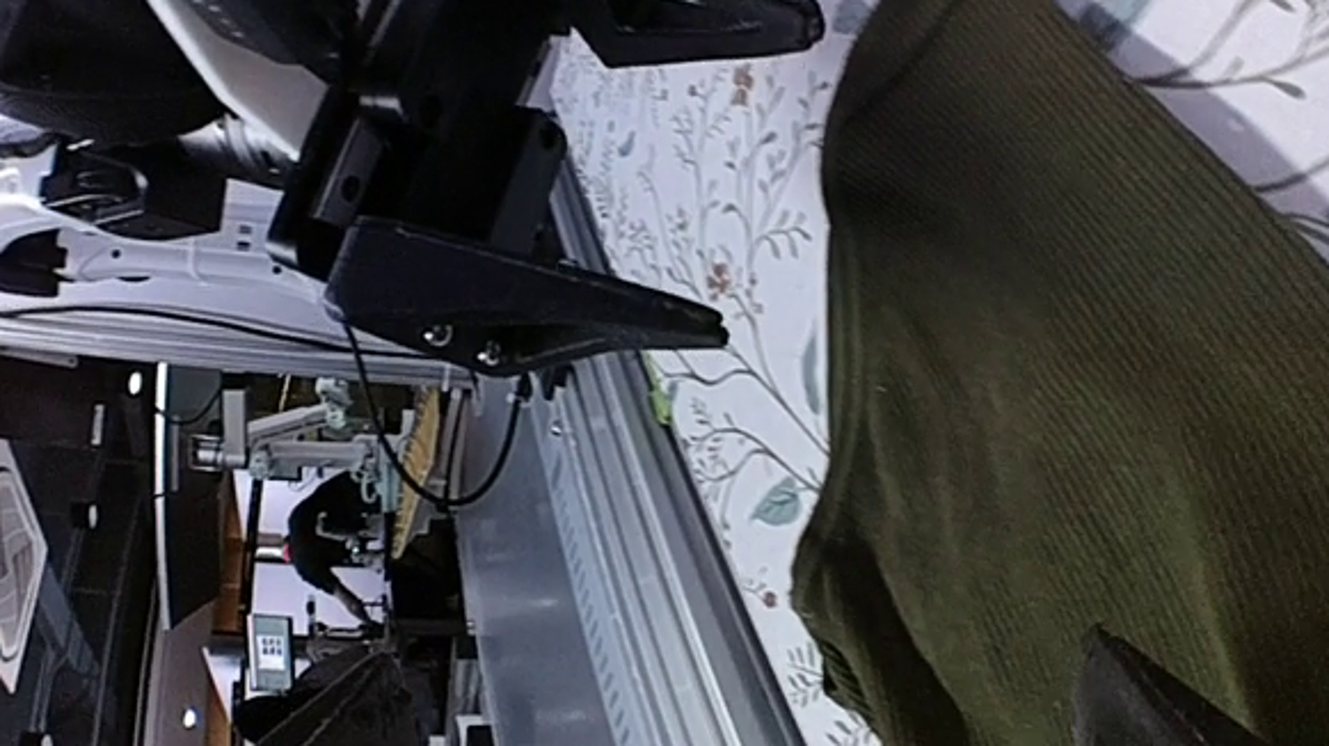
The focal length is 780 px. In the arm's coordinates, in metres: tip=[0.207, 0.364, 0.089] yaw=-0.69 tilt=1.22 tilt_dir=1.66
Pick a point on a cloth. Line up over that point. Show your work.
Cloth: pixel (1121, 410)
Where the gripper would land: (1118, 621)
Error right in the picture ≈ 0.008 m
Error up in the picture ≈ 0.040 m
Picture right, in the arm's axes = (cos(yaw), sin(yaw)) = (cos(-0.69), sin(-0.69)) = (0.771, -0.637)
Picture up, in the arm's axes = (-sin(yaw), cos(yaw)) = (0.637, 0.771)
Move = error right × picture right + error up × picture up = 0.008 × (0.771, -0.637) + 0.040 × (0.637, 0.771) = (0.032, 0.026) m
Goal = tip + move = (0.207, 0.364) + (0.032, 0.026) = (0.239, 0.390) m
Distance to move = √(0.032² + 0.026²) = 0.041 m
Lined up before moving (within 0.02 m)? 0.041 ≥ 0.02, so no
